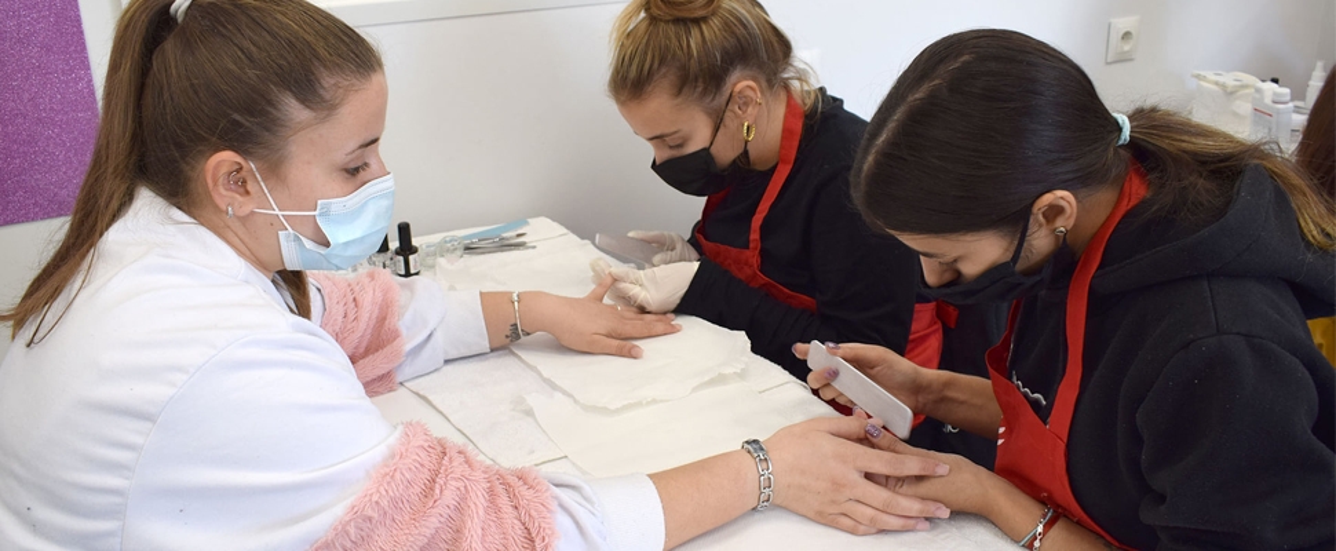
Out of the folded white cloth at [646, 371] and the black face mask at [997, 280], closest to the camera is the black face mask.
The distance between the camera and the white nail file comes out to 148cm.
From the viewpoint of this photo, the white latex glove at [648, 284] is 183cm away.
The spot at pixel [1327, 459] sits 116cm from the camera.
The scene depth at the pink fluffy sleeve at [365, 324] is 165cm.
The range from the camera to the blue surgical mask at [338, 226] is 137cm.
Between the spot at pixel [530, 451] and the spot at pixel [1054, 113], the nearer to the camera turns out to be the spot at pixel [1054, 113].
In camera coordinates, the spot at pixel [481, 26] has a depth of 216cm.
